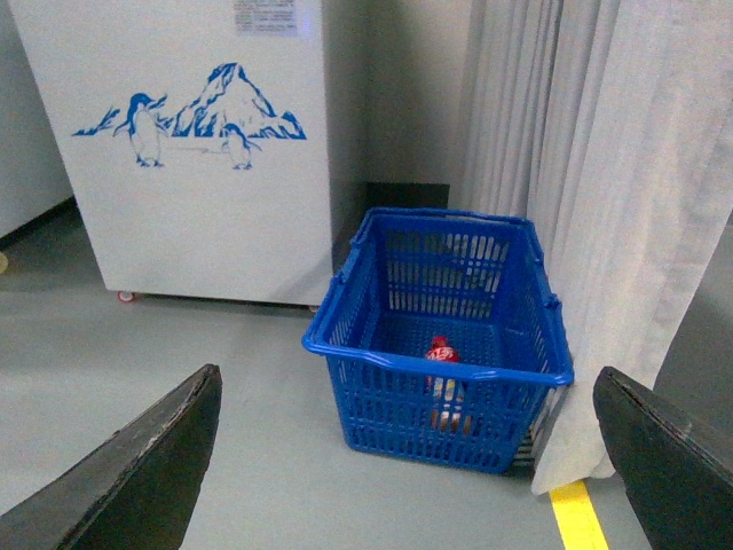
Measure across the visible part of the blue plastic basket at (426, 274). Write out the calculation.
True size ≈ 32.5 cm
Opposite edges: (316, 314), (568, 355)
Size in pixels = √((568 − 316)² + (355 − 314)²) = 255 px
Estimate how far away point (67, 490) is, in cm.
6.5
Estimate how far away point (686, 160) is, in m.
0.399
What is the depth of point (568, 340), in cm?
55.6
